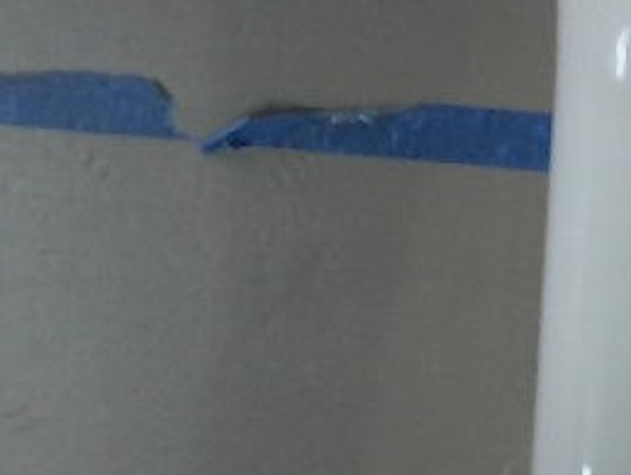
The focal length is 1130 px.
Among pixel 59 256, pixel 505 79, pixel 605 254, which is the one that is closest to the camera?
pixel 605 254

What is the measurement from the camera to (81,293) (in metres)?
0.202

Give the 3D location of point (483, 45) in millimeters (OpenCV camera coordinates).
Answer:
(27, -31, 179)

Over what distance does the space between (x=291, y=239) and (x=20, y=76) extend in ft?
0.164

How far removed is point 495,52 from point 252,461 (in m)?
0.087

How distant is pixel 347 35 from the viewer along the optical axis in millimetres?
181

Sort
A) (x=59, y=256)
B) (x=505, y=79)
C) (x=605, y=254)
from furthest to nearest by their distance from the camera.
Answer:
(x=59, y=256)
(x=505, y=79)
(x=605, y=254)

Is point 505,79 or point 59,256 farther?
point 59,256

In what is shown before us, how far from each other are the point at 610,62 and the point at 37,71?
0.100 metres

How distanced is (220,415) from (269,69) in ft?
0.210

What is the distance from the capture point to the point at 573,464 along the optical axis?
12.8cm

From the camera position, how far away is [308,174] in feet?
0.623

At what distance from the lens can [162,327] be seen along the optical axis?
20.3 cm

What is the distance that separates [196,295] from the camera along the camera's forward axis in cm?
20.0

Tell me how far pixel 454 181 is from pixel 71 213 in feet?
0.210

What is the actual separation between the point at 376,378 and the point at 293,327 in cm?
1.7

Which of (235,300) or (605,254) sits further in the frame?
(235,300)

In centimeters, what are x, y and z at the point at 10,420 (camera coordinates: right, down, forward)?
(-5.4, 3.3, 21.3)

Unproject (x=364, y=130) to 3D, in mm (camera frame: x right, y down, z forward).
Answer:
(8, -18, 186)

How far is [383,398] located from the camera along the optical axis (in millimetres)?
203

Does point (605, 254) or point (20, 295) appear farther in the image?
point (20, 295)

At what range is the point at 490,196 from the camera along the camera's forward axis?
187mm

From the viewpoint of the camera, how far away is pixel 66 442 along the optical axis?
213mm
